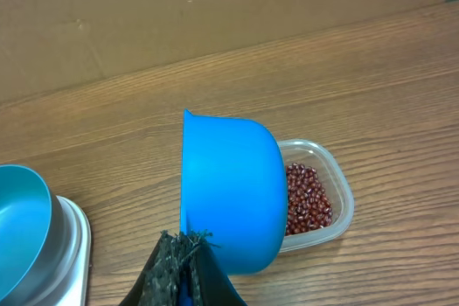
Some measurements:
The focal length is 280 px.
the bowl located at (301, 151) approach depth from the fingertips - 23 centimeters
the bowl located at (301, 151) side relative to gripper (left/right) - Right
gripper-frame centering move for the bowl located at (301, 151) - Right 13 centimeters and down 7 centimeters
